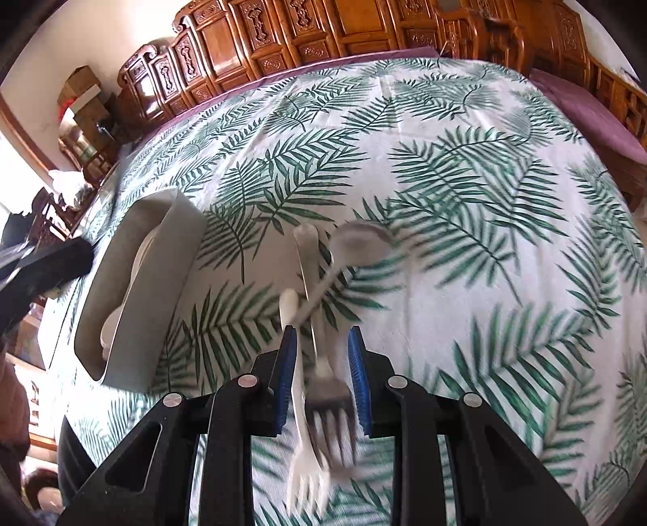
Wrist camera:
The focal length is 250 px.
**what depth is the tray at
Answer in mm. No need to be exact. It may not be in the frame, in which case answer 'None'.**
187 millimeters

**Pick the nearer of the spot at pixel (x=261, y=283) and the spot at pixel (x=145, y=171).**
The spot at pixel (x=261, y=283)

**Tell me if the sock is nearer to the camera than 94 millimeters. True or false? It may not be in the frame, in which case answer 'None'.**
None

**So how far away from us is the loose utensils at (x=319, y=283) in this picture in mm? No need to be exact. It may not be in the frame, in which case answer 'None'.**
170 millimeters

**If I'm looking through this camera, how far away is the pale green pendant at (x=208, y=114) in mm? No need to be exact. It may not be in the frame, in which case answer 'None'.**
None

